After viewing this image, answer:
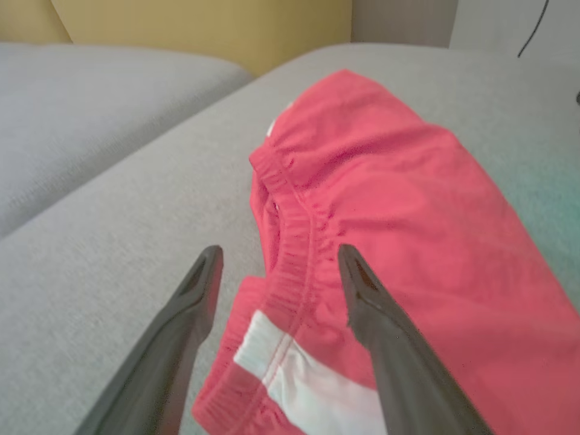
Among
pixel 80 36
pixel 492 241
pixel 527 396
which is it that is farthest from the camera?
pixel 80 36

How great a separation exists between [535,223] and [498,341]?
12.8 cm

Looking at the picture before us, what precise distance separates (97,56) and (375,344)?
1.084 metres

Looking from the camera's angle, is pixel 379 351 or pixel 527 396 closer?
pixel 379 351

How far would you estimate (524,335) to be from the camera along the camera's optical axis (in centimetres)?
12.1

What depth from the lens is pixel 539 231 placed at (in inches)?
7.84

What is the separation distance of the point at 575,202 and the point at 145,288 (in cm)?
31.1

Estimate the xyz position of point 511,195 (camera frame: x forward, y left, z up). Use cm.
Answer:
(22.3, -16.5, 1.6)

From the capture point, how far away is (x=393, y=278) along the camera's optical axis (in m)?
0.145

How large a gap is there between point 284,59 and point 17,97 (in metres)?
0.607

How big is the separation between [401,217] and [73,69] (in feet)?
3.101

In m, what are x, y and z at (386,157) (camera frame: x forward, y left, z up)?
(0.199, -0.064, 0.039)

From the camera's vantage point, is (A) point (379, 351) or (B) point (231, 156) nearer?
(A) point (379, 351)

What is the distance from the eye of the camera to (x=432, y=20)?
719mm

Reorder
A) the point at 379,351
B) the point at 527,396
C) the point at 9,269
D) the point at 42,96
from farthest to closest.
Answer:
the point at 42,96 → the point at 9,269 → the point at 527,396 → the point at 379,351

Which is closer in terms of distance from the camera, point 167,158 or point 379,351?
point 379,351

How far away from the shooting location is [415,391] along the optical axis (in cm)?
6.0

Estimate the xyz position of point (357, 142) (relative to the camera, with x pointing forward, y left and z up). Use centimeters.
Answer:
(20.4, -4.6, 5.1)

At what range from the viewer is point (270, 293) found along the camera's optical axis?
0.137 metres

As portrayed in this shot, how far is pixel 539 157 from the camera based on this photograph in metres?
0.255

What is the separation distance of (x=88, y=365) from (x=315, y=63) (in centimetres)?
51.3

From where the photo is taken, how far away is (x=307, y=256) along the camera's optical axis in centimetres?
15.4

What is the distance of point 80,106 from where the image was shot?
532 millimetres
